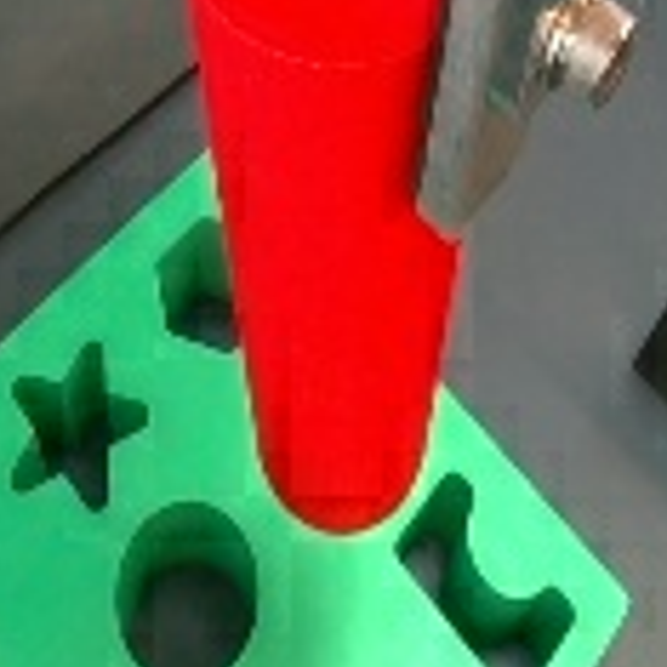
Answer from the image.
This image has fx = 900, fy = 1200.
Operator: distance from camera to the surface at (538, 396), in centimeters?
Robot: Estimated at 44.3 cm.
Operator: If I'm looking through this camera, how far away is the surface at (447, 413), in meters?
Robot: 0.376 m, roughly.
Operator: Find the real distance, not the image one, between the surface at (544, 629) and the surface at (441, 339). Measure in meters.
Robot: 0.197 m
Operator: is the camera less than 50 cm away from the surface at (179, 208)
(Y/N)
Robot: Y
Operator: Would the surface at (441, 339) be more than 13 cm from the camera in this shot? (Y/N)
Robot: Y
